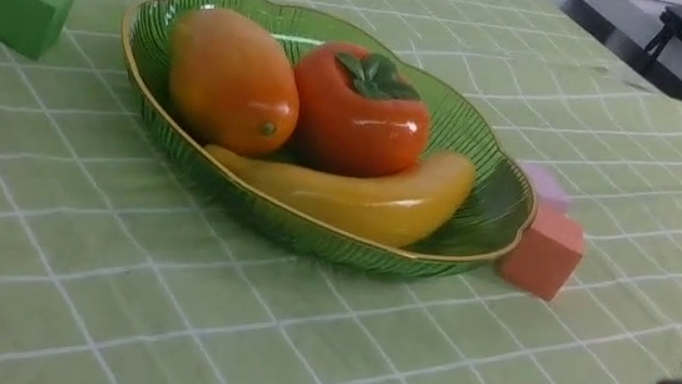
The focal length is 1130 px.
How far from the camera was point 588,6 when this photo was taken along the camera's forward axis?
1.411 m

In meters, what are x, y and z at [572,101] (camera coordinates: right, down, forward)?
(0.190, -0.075, 0.942)

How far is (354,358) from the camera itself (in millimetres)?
538

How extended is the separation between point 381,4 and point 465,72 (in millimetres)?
99

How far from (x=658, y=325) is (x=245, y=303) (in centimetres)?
30.7

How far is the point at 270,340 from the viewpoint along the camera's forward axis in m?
0.519

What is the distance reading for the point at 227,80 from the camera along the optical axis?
1.842 ft

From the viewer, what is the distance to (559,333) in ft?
2.122

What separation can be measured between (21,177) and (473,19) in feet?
1.838

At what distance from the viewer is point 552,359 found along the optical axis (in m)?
0.620

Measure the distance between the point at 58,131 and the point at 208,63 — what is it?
0.279ft

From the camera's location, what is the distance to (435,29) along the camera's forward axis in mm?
925

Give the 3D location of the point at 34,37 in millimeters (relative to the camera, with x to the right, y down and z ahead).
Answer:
(-165, -83, 601)

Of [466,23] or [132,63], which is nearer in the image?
[132,63]

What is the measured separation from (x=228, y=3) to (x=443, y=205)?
19.0 cm

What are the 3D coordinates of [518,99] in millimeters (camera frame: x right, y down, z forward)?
(136, -71, 876)

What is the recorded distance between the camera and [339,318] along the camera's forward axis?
557 millimetres

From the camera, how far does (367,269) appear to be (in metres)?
0.567

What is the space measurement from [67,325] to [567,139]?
1.694 ft

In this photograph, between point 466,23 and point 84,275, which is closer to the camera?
point 84,275
